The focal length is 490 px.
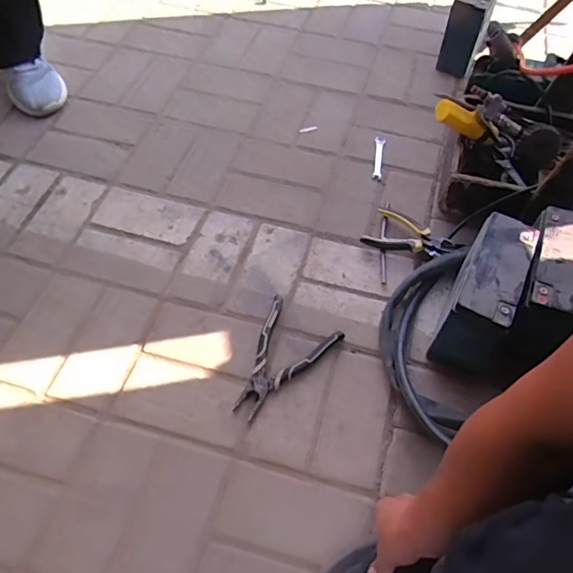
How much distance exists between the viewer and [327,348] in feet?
2.517

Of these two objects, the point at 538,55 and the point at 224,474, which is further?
the point at 538,55

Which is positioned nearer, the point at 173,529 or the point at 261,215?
the point at 173,529

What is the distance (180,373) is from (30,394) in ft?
0.697

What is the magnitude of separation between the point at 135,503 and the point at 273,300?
33.8cm

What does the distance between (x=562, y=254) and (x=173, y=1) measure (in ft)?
3.685

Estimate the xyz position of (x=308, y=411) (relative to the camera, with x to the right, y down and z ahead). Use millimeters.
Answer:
(33, 180, 728)

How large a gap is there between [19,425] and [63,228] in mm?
343

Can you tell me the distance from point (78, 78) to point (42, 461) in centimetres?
80.4

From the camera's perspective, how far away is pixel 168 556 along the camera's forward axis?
0.648 meters

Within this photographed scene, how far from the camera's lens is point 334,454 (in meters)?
0.698

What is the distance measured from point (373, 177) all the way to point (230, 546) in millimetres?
662

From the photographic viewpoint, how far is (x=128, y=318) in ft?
2.666

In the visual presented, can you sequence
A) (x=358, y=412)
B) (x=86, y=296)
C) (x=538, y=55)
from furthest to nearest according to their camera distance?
(x=538, y=55) → (x=86, y=296) → (x=358, y=412)

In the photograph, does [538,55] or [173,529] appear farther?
[538,55]

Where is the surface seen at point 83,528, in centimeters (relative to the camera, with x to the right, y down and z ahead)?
(-25.6, 30.6, 66.9)

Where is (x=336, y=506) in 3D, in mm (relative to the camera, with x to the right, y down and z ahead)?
(68, 289, 668)

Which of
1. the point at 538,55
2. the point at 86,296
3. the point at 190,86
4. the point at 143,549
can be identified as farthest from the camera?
the point at 538,55

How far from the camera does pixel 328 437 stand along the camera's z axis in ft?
2.336

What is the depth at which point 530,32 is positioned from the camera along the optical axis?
1.065m

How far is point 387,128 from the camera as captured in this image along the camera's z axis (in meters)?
1.011

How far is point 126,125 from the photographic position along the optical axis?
1.030 m

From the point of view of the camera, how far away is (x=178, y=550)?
65.0 cm
